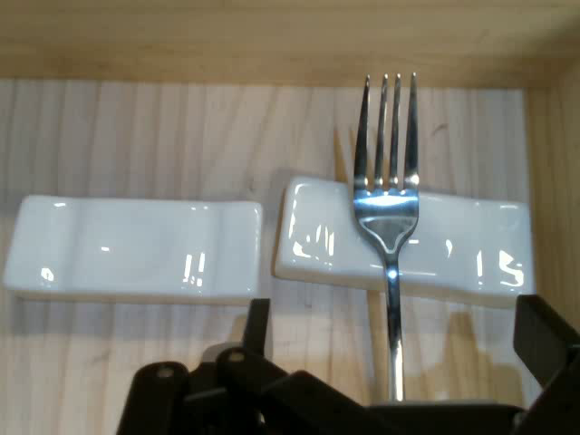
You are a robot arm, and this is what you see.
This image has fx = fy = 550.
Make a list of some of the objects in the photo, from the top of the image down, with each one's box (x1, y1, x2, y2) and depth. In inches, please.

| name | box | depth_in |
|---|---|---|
| silver metal fork | [353, 73, 419, 401] | 8.8 |
| white ceramic cutlery rest | [276, 178, 535, 307] | 9.0 |
| white ceramic cutlery rest | [4, 196, 262, 304] | 9.0 |

